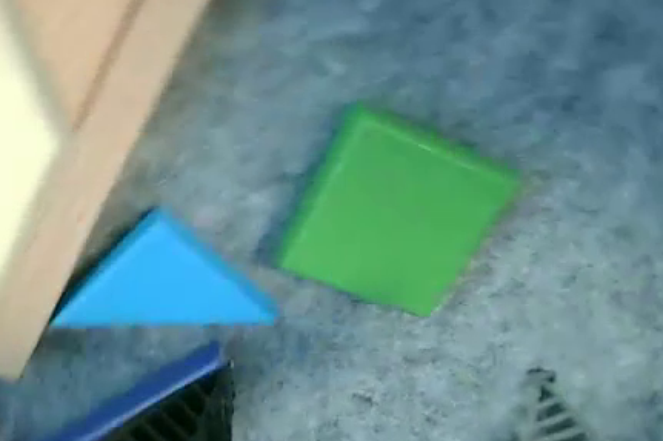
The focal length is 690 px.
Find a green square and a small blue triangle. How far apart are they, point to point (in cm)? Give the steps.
Green square: pixel (400, 206), depth ≈ 13.2 cm
Small blue triangle: pixel (160, 278), depth ≈ 14.0 cm
Difference in the image plane ≈ 4.9 cm
Depth difference = 14.0 - 13.2 = 0.8 cm
Total distance = √(difference in the image plane² + depth difference²) = √(4.9² + 0.8²) = 5.0 cm
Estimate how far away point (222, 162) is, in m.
0.136
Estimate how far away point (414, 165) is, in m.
0.128
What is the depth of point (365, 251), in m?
0.137
